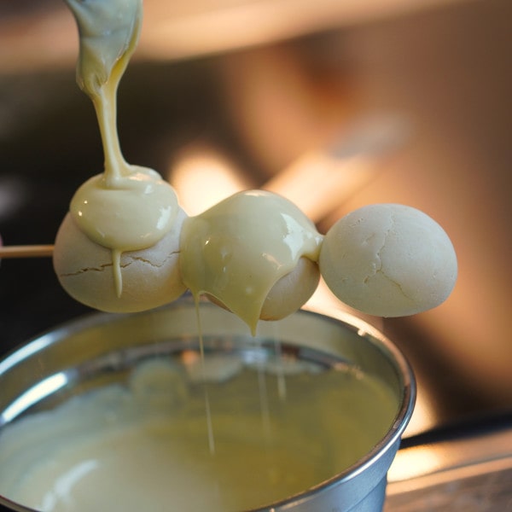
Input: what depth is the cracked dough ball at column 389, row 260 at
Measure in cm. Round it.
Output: 32
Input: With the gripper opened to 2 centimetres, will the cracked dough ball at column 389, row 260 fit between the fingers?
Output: No.
